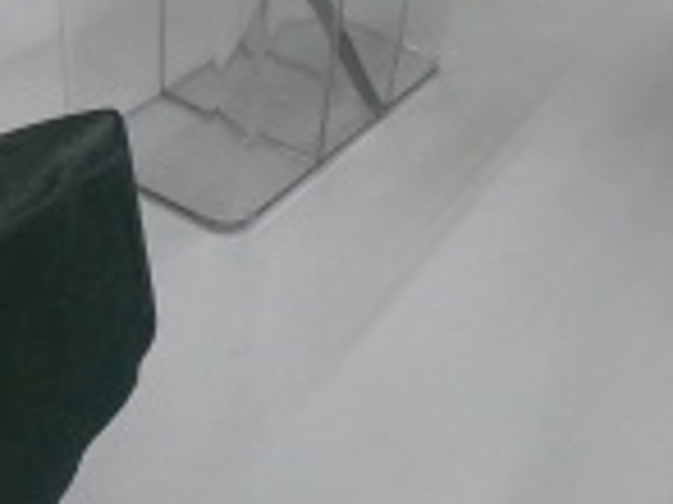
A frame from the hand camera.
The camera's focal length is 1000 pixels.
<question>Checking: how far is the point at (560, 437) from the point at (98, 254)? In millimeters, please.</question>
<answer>Approximately 182 millimeters</answer>
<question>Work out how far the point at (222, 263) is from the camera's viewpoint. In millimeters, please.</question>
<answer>Approximately 277 millimeters</answer>
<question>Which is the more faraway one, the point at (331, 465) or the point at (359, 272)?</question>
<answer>The point at (359, 272)</answer>
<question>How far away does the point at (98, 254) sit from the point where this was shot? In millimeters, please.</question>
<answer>Approximately 80 millimeters</answer>
